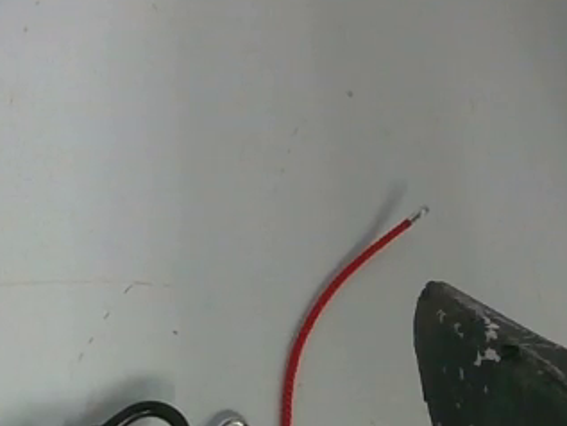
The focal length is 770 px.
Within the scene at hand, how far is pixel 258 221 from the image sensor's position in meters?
0.466

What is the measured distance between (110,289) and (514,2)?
1.394ft

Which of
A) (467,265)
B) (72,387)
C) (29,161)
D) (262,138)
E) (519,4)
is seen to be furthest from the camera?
(519,4)

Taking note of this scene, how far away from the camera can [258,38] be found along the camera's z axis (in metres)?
0.514

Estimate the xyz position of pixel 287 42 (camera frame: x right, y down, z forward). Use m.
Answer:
(0.001, -0.116, 0.525)

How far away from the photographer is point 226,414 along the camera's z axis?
41.7 centimetres

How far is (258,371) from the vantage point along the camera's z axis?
433 mm

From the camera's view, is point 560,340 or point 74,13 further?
point 560,340

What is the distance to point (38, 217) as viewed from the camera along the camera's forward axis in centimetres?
40.4

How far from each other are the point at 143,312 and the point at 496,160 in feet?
0.962

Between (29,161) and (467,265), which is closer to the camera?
(29,161)

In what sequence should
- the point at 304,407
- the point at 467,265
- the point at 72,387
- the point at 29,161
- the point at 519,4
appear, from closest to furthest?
the point at 72,387 < the point at 29,161 < the point at 304,407 < the point at 467,265 < the point at 519,4

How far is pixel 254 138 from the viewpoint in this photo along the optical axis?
486 mm

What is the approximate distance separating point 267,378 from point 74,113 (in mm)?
187

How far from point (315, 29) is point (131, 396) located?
285 mm

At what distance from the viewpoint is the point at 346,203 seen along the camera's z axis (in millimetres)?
500

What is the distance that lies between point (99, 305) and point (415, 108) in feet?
0.899

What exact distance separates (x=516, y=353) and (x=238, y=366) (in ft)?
1.094

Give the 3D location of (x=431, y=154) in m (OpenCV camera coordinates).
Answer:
(0.101, -0.040, 0.549)

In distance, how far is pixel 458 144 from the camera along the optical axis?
0.563 metres

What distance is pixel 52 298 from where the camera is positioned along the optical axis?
0.394 meters

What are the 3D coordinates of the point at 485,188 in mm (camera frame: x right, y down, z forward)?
(140, -17, 560)

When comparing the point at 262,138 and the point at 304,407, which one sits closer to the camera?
the point at 304,407
